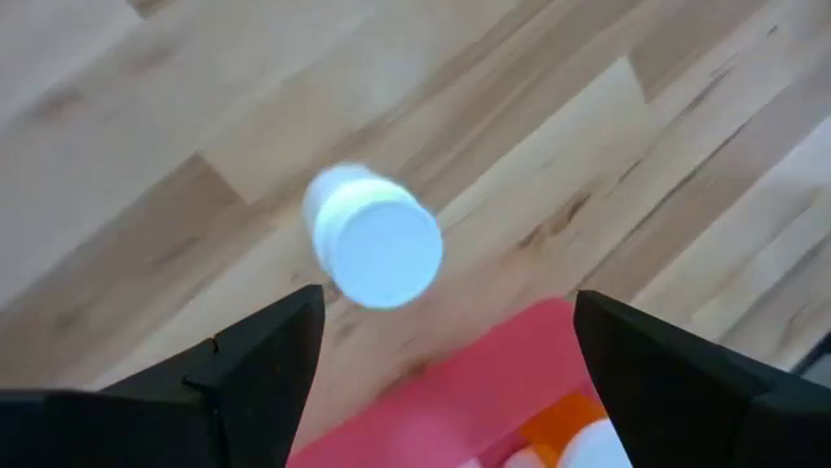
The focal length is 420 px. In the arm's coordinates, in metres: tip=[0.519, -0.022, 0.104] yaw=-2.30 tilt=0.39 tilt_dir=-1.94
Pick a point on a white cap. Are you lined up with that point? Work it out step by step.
White cap: pixel (377, 234)
Where the gripper would land: (420, 282)
Gap right in the image ~ -0.014 m
Gap up in the image ~ 0.017 m
Image right, in the arm's axes = (cos(yaw), sin(yaw)) = (cos(-2.30), sin(-2.30)) = (-0.666, -0.746)
Image up, in the arm's axes = (-sin(yaw), cos(yaw)) = (0.746, -0.666)
Move = gap right * image right + gap up * image up = -0.014 * (-0.666, -0.746) + 0.017 * (0.746, -0.666) = (0.022, -0.001) m
Target = tip + move = (0.519, -0.022) + (0.022, -0.001) = (0.541, -0.023) m
Distance to move = sqrt(0.022**2 + (-0.001)**2) = 0.022 m
Lined up (within 0.02 m)? 0.022 >= 0.02, so no
